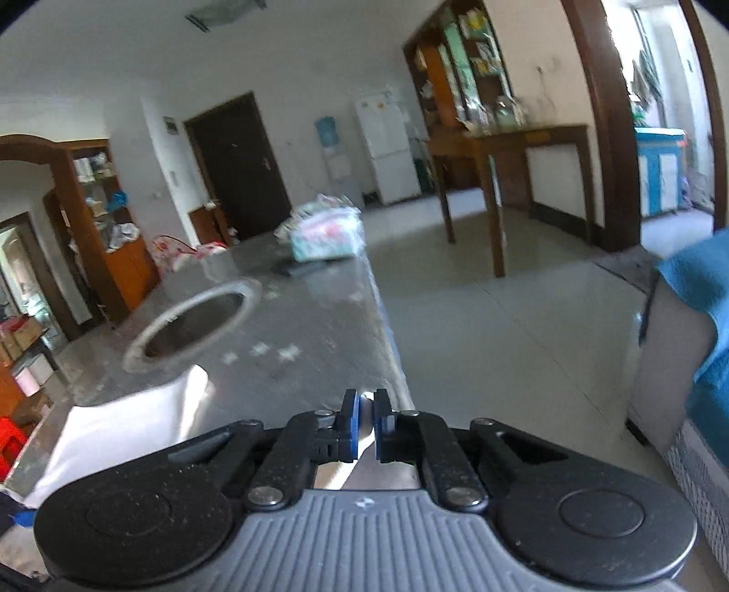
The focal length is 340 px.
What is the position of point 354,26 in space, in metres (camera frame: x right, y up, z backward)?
(-0.132, 3.778, -3.220)

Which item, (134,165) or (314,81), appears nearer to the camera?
(134,165)

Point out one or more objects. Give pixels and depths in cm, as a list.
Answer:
- garment [122, 423]: 32.8 cm

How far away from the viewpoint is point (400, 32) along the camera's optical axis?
129.78 inches

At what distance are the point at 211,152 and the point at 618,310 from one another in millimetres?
4713

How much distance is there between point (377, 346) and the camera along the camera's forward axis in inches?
13.44

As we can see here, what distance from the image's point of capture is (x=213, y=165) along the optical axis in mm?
3954

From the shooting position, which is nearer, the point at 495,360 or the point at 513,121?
the point at 495,360

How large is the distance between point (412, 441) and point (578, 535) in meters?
0.058

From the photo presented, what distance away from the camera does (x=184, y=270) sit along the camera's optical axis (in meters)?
1.017

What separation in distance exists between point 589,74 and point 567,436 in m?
1.742

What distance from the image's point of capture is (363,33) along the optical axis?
3.282 metres

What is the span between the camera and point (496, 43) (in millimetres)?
1720

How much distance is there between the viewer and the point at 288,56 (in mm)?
3322

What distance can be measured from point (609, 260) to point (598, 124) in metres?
0.784

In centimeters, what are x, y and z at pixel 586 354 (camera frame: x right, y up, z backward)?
(85.4, -14.9, -109.5)

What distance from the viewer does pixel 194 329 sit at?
54.1 cm

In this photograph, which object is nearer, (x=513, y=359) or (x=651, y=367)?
(x=651, y=367)
